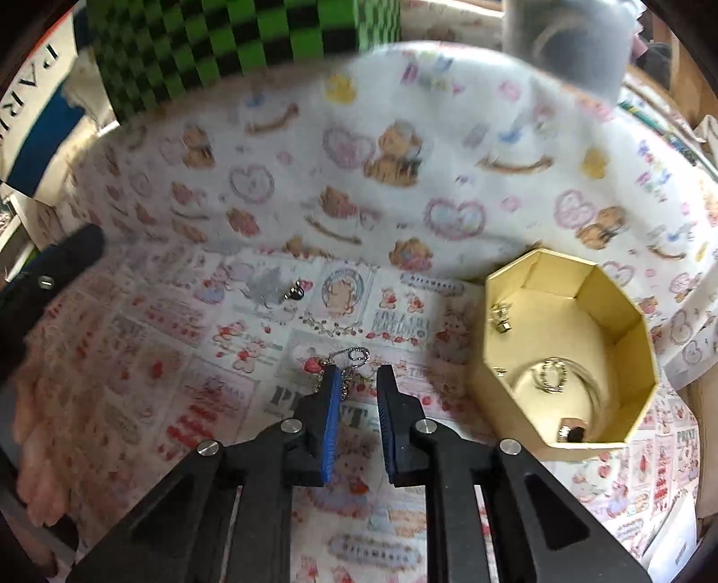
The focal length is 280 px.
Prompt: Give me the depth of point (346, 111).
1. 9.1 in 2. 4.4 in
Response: 2. 4.4 in

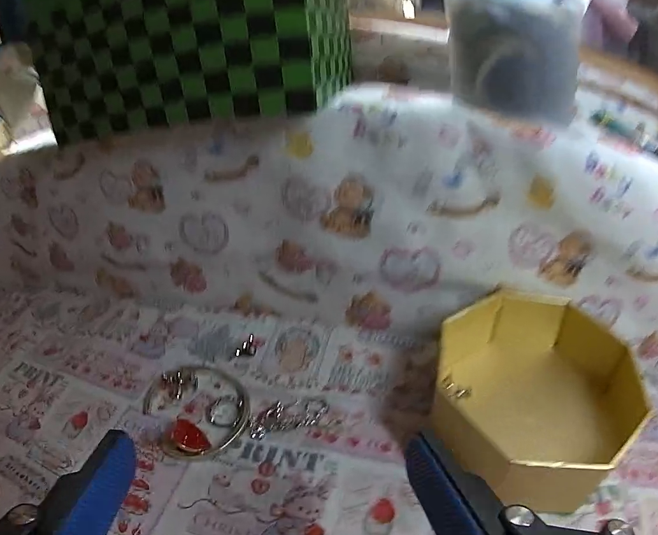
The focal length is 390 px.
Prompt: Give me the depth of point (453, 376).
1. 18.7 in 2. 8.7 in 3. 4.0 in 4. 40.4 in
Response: 2. 8.7 in

